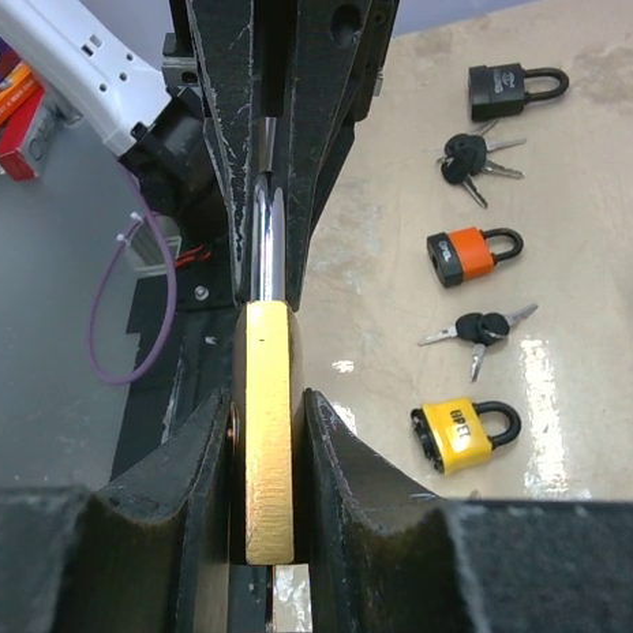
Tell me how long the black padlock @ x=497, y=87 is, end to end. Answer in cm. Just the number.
9.0
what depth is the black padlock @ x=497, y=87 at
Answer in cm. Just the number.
50.0
